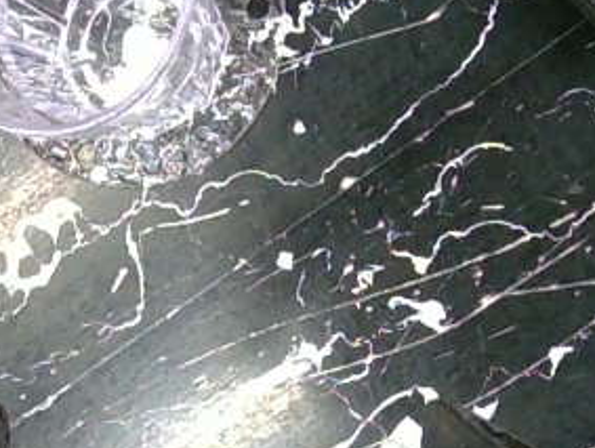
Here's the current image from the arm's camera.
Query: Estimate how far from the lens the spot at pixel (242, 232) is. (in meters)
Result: 0.311
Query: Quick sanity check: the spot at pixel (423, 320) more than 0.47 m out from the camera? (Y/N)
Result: N
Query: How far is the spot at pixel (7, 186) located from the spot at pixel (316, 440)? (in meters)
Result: 0.156
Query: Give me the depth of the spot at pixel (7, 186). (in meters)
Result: 0.321
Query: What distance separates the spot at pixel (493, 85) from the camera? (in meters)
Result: 0.303
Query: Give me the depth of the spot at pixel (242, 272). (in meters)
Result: 0.310
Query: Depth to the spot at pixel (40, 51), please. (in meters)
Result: 0.292
